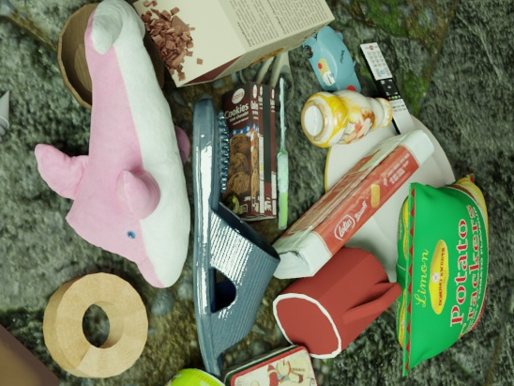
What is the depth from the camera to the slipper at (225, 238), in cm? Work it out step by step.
Edges: (211, 99), (211, 374)
Actual span across the view ≈ 26.0 cm
Span in pixels = 374 - 99 = 275 px
Focal length ≈ 860 px
Distance = focal length × actual span / span in pixels = 860 × 26.0 / 275 = 81.3 cm
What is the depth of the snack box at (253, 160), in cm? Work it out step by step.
Edges: (249, 82), (249, 221)
Actual span across the view ≈ 14.6 cm
Span in pixels = 221 - 82 = 139 px
Distance = focal length × actual span / span in pixels = 860 × 14.6 / 139 = 90.3 cm
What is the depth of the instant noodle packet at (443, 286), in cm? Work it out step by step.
Edges: (415, 182), (414, 367)
Actual span across the view ≈ 20.8 cm
Span in pixels = √((415 - 414)² + (367 - 182)²) = 185 px
Distance = focal length × actual span / span in pixels = 860 × 20.8 / 185 = 96.7 cm
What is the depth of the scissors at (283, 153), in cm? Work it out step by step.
Edges: (283, 77), (282, 229)
Actual span across the view ≈ 15.8 cm
Span in pixels = √((283 - 282)² + (229 - 77)²) = 152 px
Distance = focal length × actual span / span in pixels = 860 × 15.8 / 152 = 89.4 cm
